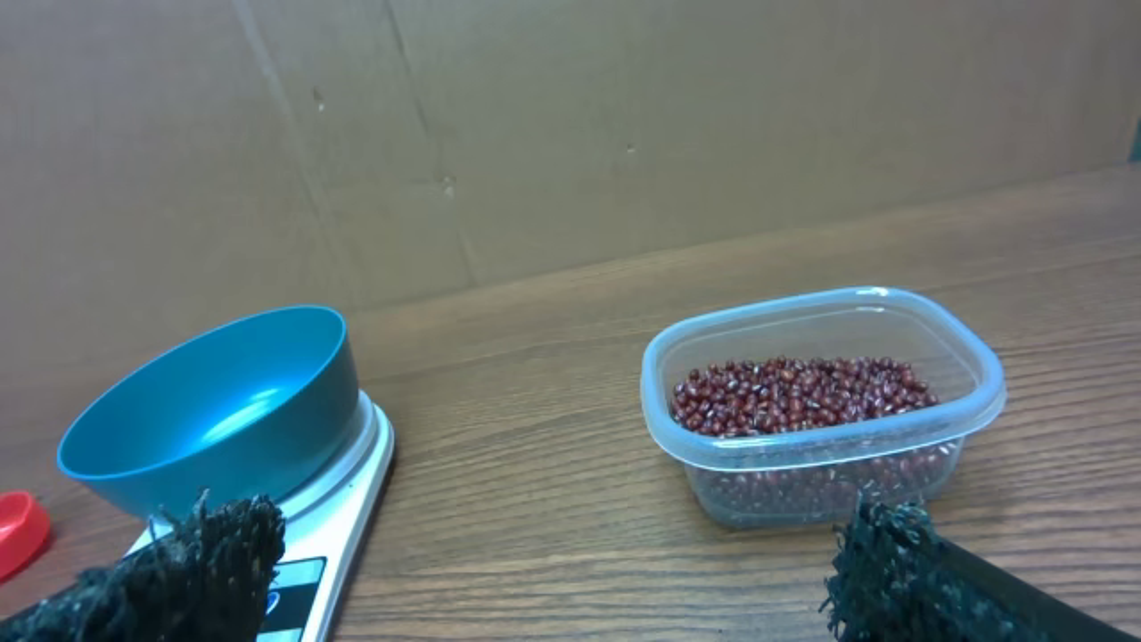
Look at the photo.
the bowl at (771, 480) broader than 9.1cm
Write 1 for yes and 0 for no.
1

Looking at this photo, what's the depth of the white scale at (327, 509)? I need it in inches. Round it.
around 14in

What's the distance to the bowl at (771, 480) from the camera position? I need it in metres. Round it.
around 0.26m

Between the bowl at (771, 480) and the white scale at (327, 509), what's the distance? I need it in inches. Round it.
around 10in

